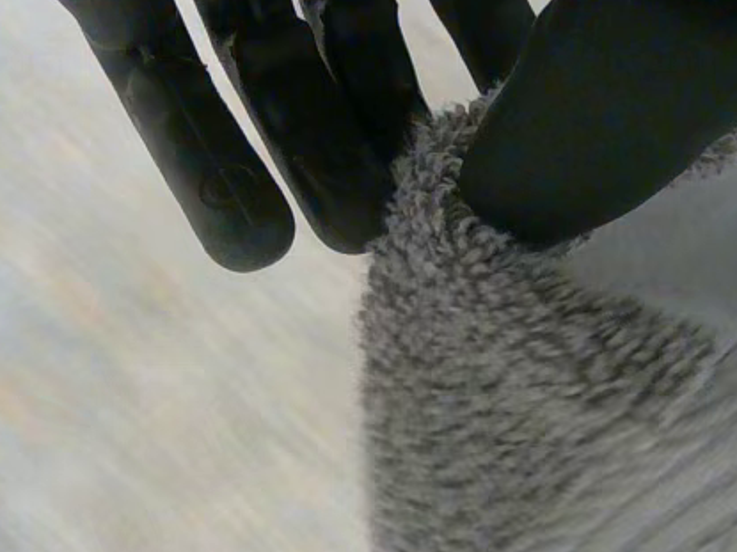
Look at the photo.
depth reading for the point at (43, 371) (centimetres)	59
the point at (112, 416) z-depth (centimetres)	59
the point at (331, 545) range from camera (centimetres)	60
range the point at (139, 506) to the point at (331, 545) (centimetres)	16
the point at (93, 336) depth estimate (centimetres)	59
